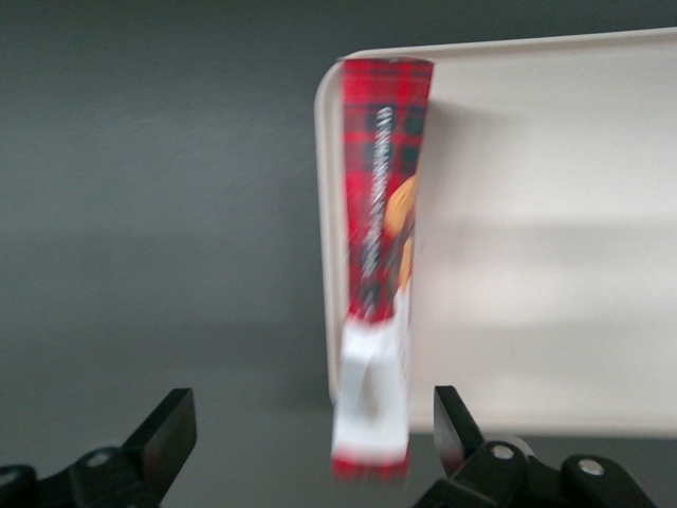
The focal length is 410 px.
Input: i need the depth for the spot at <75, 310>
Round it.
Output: 34 cm
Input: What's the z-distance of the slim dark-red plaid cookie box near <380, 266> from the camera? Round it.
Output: 19 cm
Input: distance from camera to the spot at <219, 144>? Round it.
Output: 30 cm
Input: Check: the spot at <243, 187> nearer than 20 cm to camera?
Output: no
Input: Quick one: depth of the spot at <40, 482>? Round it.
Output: 10 cm
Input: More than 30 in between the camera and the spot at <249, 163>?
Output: no
